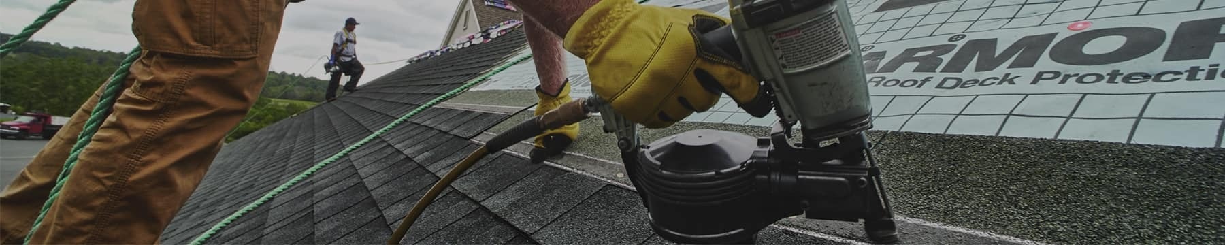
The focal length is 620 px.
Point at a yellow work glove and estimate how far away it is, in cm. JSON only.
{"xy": [554, 135], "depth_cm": 146.4}
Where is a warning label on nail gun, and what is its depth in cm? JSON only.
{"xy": [810, 43], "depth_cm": 67.3}
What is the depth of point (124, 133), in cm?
93.1
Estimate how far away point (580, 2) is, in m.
0.86
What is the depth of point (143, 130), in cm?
93.7
